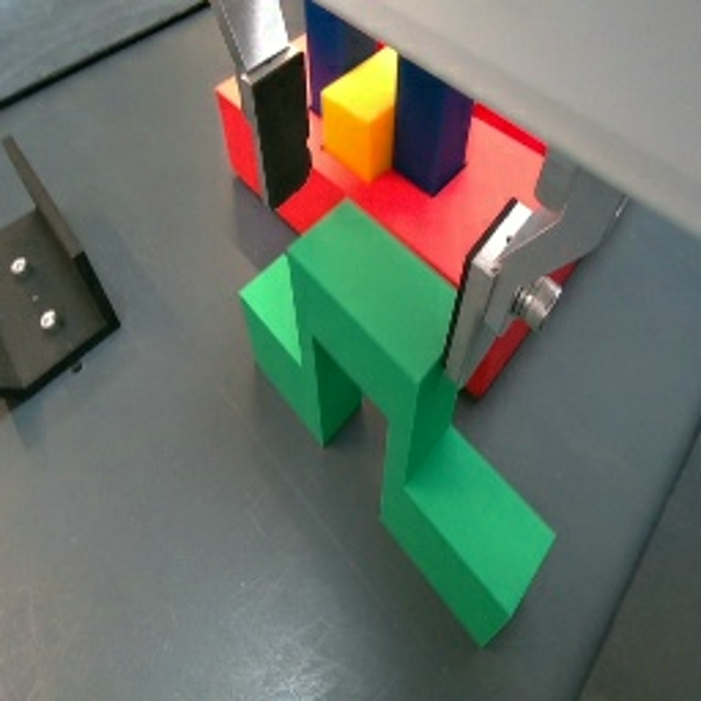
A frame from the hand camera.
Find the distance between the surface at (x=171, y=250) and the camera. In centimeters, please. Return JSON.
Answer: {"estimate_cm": 29.9}
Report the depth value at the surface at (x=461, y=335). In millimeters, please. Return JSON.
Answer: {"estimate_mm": 123}
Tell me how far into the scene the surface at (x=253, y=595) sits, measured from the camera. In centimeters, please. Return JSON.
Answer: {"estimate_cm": 19.3}
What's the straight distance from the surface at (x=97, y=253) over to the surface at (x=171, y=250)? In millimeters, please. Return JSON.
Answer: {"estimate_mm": 53}
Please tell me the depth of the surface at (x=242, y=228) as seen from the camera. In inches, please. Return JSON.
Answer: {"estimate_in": 12.1}
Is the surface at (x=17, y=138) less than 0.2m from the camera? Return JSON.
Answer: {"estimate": false}
